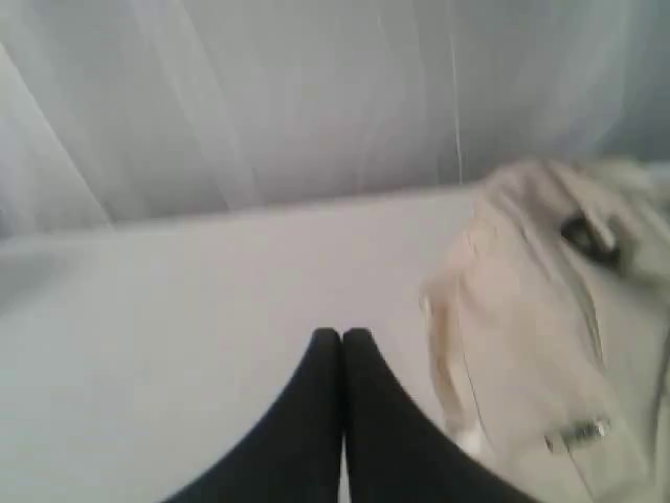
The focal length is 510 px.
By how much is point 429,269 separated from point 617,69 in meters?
0.317

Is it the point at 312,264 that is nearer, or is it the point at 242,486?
the point at 242,486

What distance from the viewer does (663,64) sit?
589mm

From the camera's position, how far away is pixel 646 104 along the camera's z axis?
0.615m

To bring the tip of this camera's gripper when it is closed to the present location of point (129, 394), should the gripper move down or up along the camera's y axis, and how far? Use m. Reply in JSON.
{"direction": "down", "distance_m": 0.124}

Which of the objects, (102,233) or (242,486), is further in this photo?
(102,233)

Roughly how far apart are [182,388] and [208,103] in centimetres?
34.6

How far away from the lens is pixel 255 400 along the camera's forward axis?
0.462 meters

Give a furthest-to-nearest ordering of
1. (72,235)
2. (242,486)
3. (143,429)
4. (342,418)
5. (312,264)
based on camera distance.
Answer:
1. (72,235)
2. (312,264)
3. (143,429)
4. (342,418)
5. (242,486)

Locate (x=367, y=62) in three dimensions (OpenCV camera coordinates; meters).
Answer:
(0.040, -0.194, 0.604)

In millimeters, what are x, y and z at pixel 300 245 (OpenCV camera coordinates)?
(-40, 21, 625)

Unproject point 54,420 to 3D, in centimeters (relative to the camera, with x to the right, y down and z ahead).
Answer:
(-25.5, 17.5, 47.5)

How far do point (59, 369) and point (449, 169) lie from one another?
50.9 centimetres

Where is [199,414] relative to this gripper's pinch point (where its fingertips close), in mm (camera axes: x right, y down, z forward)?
(-121, 133, 340)

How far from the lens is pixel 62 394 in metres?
0.498

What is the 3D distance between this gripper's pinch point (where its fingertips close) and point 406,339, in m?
0.385

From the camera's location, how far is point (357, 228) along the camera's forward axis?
63.4 cm

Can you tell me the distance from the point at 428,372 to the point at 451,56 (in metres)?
0.358

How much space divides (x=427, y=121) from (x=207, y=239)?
1.039 ft

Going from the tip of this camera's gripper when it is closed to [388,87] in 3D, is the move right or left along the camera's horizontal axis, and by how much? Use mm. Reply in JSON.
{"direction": "right", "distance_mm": 64}

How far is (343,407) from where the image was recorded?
0.296 ft

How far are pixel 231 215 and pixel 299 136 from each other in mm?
143

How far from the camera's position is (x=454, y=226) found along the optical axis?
2.009ft

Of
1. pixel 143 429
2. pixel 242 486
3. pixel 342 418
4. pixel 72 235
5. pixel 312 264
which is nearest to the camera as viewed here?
pixel 242 486

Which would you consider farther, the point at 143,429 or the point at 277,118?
the point at 277,118

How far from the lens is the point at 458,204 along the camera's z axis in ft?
2.115

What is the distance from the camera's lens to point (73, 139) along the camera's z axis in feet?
2.265
